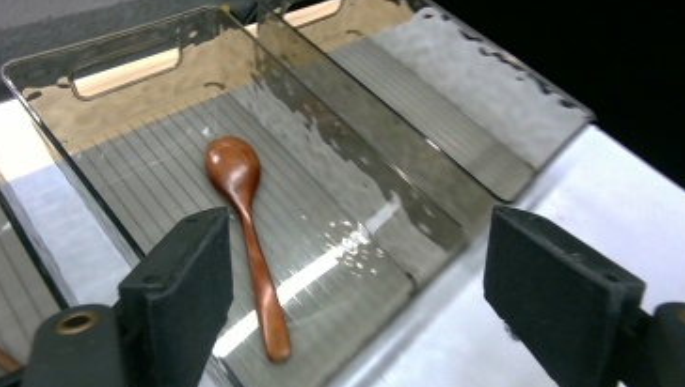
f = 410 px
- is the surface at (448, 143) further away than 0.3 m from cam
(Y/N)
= Y
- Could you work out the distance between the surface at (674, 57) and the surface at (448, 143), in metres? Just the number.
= 0.458
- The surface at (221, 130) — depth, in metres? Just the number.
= 0.341
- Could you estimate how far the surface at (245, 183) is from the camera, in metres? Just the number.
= 0.300
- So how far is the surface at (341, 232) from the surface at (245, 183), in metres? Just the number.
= 0.081
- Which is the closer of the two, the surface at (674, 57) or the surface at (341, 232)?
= surface at (341, 232)
